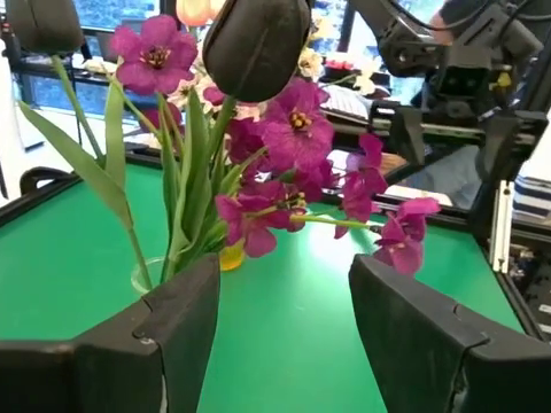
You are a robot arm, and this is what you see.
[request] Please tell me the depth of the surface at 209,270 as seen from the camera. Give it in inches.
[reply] about 3.7 in
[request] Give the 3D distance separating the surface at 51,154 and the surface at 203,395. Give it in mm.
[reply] about 3153 mm
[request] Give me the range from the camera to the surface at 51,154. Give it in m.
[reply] about 2.882 m
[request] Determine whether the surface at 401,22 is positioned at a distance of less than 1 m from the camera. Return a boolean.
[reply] true
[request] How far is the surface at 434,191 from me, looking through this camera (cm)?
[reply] about 78.6 cm
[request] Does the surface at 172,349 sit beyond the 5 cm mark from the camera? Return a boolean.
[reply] true
